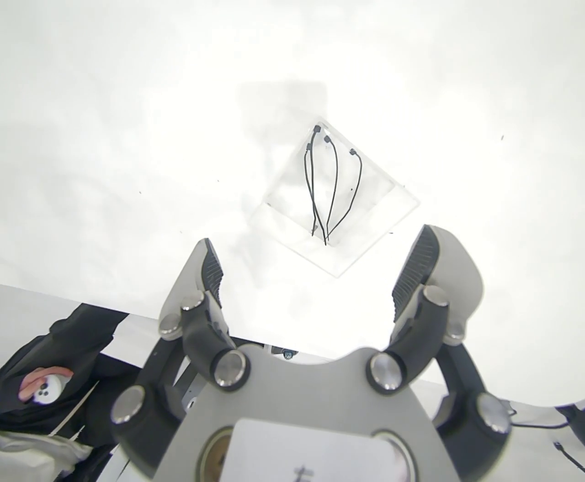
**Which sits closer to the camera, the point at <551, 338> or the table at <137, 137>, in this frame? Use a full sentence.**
Between the point at <551, 338> and the table at <137, 137>, the lens is nearest to the table at <137, 137>.

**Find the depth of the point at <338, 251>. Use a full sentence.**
Measured from the camera, the point at <338, 251> is 0.214 m away.

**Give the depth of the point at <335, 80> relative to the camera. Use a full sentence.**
The camera sees the point at <335, 80> at a depth of 0.144 m.

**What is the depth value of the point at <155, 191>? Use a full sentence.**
The point at <155, 191> has a depth from the camera of 0.192 m.

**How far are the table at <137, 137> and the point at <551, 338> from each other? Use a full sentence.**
The segment joining the table at <137, 137> and the point at <551, 338> has a length of 0.513 m.

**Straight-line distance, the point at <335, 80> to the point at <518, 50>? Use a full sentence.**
In the real scene, the point at <335, 80> and the point at <518, 50> are separated by 0.118 m, point to point.

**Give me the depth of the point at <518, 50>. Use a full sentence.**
The z-distance from the camera to the point at <518, 50> is 0.131 m.

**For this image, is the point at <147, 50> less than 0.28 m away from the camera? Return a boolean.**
true

